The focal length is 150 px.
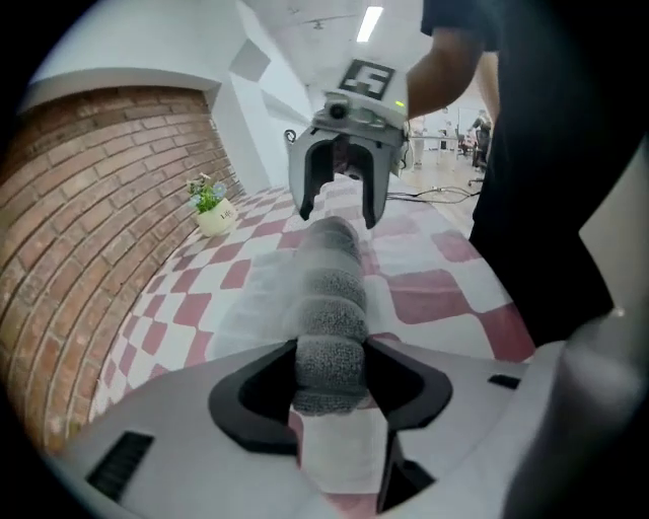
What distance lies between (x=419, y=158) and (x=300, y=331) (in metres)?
4.306

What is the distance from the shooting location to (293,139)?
1837 mm

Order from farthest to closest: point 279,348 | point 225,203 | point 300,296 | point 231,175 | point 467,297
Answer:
point 231,175 > point 225,203 > point 467,297 > point 300,296 > point 279,348

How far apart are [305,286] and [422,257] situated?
167 millimetres

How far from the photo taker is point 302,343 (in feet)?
0.318

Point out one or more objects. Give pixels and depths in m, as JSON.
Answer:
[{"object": "roll", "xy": [329, 336], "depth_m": 0.098}]

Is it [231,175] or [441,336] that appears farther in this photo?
[231,175]

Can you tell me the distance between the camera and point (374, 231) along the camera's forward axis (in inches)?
10.01

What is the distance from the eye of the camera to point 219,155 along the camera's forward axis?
0.662 metres

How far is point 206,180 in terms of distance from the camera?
0.347 meters

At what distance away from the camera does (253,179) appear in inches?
33.32

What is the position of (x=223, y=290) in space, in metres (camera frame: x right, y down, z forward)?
(-0.174, 0.047, 0.224)

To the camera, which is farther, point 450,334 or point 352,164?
point 352,164

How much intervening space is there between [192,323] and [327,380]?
23.7 cm

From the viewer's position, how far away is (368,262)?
0.680ft

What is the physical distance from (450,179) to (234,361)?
365.5 cm

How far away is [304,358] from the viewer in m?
0.090

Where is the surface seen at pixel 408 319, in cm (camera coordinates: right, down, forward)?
(8.2, 5.9, 14.0)
